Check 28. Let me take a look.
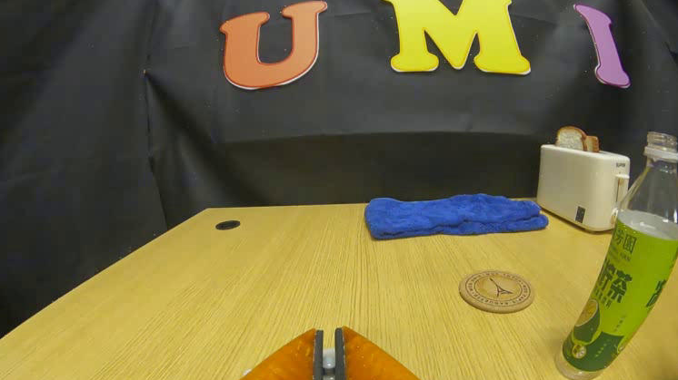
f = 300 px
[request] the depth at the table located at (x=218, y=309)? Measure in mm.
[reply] 271
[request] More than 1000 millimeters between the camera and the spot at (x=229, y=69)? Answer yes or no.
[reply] no
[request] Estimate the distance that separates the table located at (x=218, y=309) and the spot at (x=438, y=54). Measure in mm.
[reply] 716
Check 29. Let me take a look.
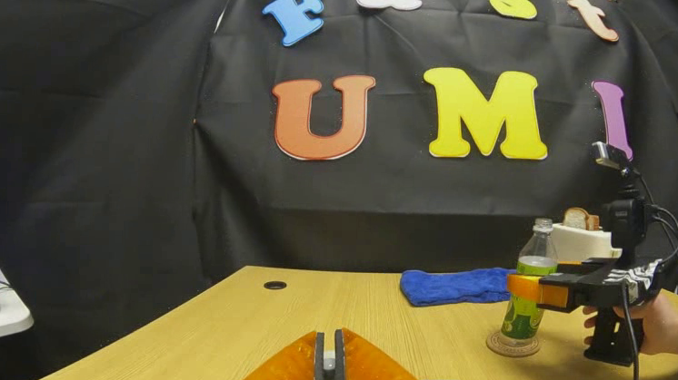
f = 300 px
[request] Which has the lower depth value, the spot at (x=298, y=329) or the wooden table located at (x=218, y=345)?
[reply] wooden table located at (x=218, y=345)
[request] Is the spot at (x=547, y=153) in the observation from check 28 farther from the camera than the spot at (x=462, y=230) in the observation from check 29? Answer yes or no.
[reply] no
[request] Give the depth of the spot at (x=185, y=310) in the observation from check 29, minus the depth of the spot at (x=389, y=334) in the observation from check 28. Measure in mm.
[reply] 204
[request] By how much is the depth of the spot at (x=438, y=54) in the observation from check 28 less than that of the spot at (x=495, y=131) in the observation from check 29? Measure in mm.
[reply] 106
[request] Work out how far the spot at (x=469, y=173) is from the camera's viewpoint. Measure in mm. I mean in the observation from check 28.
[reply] 632
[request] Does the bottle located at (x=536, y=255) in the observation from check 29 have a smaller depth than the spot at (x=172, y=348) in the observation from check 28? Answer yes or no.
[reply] no
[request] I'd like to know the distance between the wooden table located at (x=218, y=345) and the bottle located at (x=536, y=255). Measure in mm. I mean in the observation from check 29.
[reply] 457
